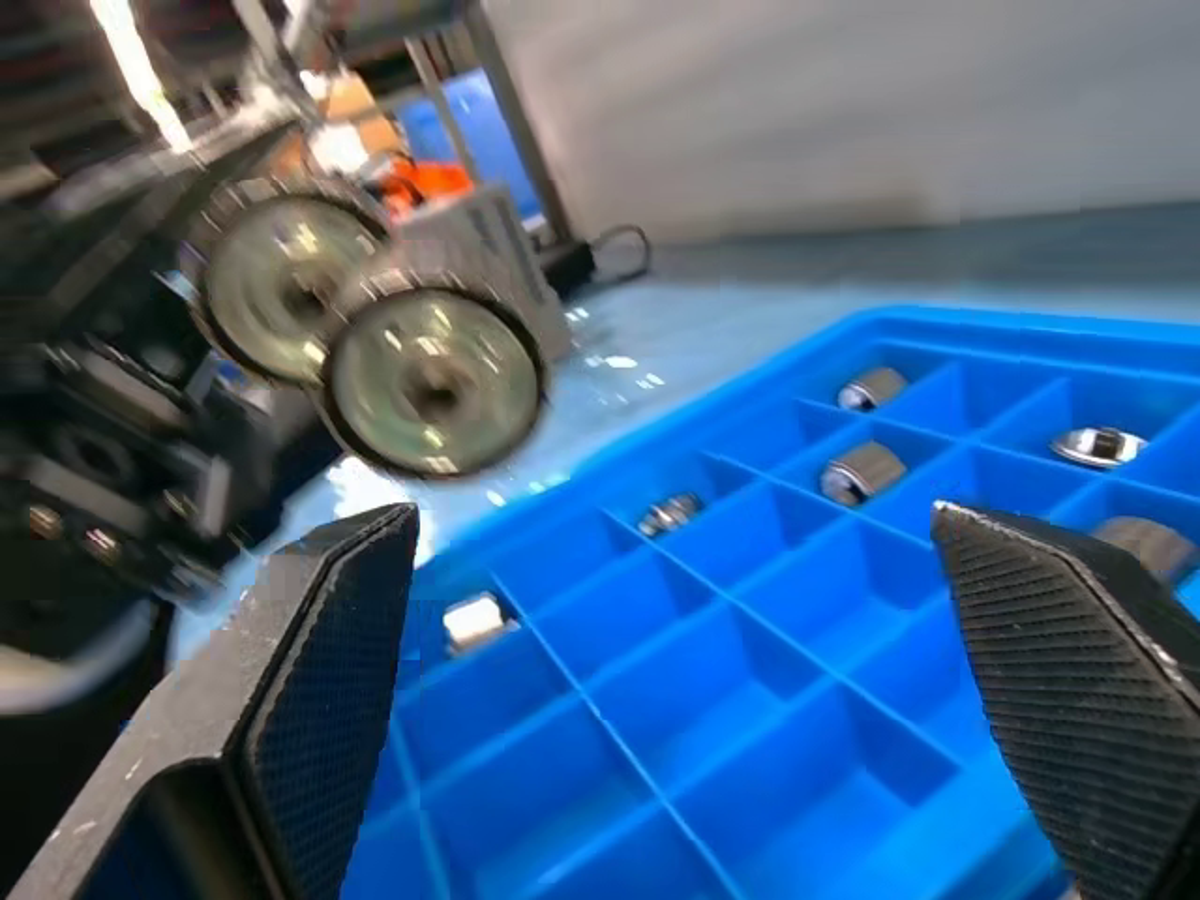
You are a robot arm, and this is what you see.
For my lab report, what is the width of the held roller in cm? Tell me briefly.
The true width of the held roller is 3.3 centimeters.
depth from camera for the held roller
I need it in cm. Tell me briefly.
The held roller appears at a camera distance of 11.7 centimeters.
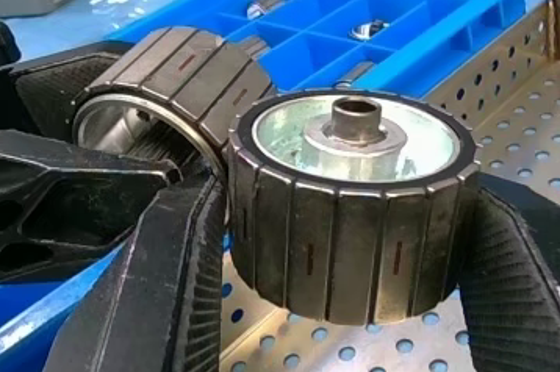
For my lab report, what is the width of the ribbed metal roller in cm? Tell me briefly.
The true width of the ribbed metal roller is 3.3 centimeters.
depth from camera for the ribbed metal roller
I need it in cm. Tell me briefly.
The ribbed metal roller appears at a camera distance of 7.6 centimeters.
